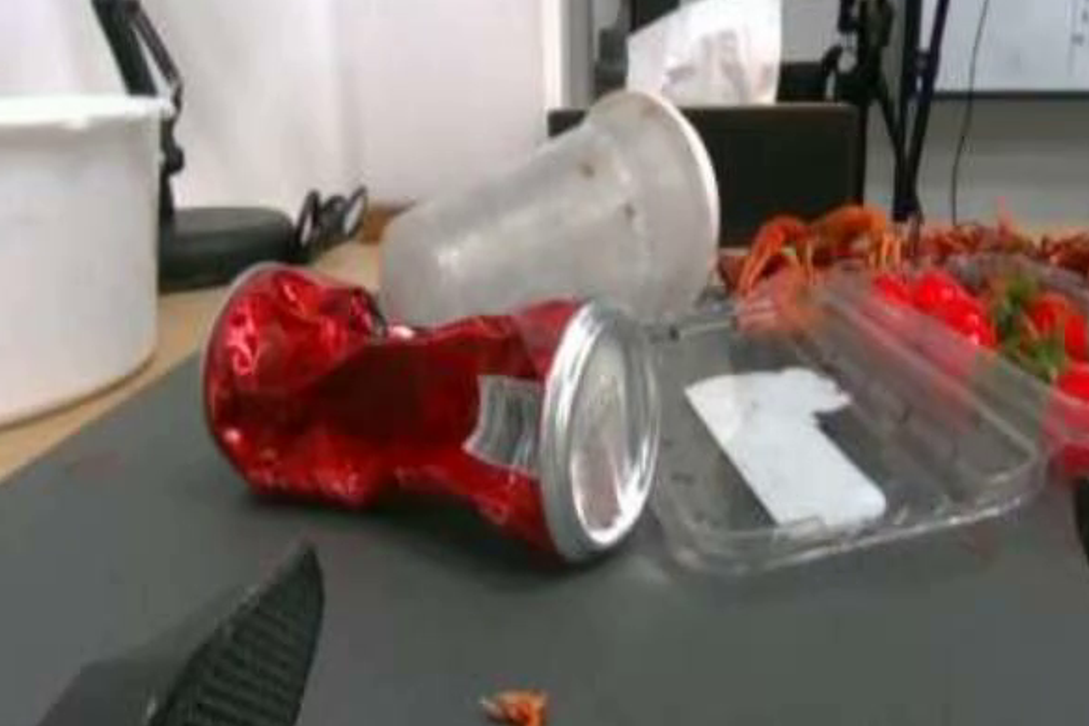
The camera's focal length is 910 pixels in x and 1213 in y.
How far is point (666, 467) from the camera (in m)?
0.28
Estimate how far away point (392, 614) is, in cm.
22.7
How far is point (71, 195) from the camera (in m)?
0.35
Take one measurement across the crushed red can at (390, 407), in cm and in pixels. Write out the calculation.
True size: about 14.1 cm
Edge pixels: (202, 386), (659, 439)
Apparent size = sqrt((659 - 202)^2 + (439 - 386)^2) = 460 px
